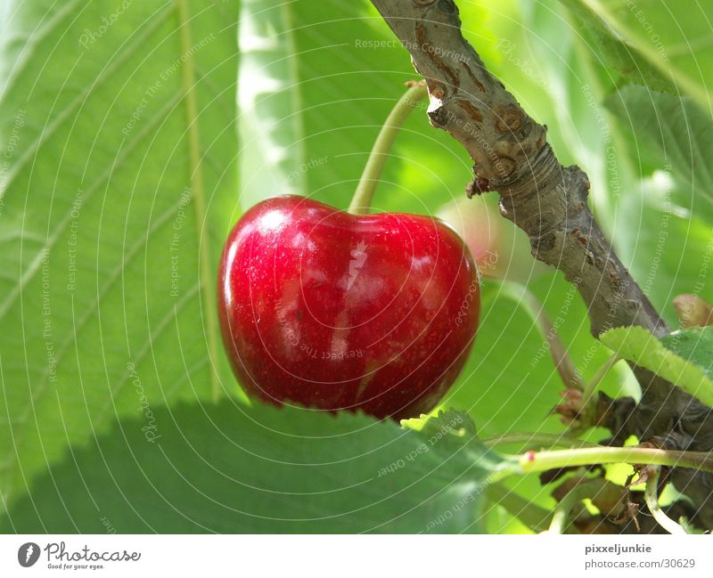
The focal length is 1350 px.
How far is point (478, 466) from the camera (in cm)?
11.5
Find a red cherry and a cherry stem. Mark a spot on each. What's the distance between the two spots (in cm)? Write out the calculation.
Red cherry: at (347, 306), depth ≈ 12.0 cm
Cherry stem: at (384, 148), depth ≈ 13.1 cm
Gap in the image plane ≈ 1.6 cm
Depth gap = 13.1 − 12.0 = 1.1 cm
Distance = √(gap in the image plane² + depth gap²) = √(1.6² + 1.1²) = 1.9 cm
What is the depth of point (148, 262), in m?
0.15
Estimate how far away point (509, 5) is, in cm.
16.1
